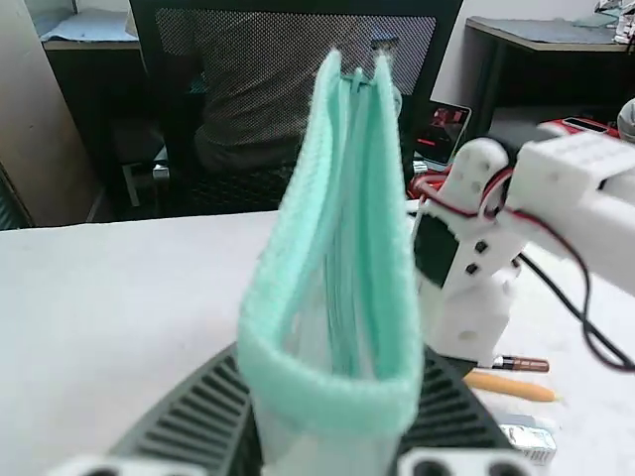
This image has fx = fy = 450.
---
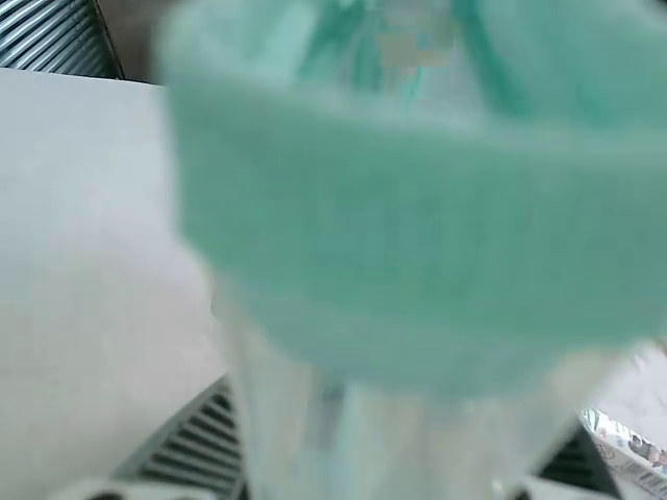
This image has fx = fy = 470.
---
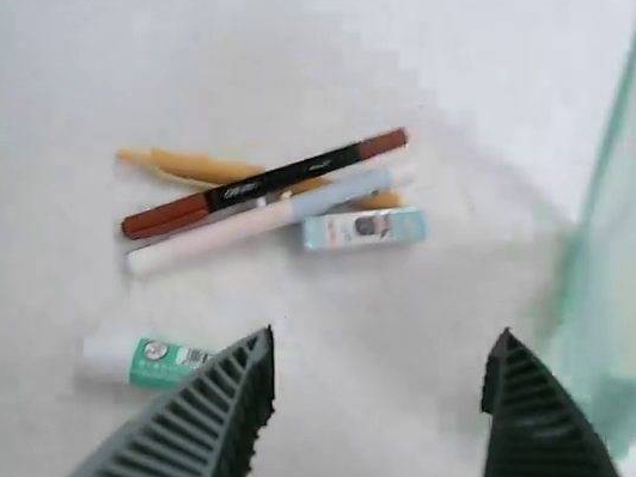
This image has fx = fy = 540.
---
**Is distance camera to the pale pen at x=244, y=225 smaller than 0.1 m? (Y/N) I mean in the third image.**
N

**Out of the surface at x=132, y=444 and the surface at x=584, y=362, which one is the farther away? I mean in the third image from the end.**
surface at x=584, y=362

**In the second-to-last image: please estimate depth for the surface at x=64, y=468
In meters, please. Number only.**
0.192

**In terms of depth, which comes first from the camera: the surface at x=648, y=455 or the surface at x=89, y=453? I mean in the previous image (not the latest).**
surface at x=89, y=453

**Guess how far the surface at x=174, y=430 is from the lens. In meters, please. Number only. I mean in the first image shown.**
0.115

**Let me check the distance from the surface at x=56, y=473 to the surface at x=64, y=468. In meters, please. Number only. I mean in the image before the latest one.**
0.003

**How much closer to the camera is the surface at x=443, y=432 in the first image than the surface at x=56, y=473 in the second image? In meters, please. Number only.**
0.076

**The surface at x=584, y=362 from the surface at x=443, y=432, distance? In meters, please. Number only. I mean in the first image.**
0.272

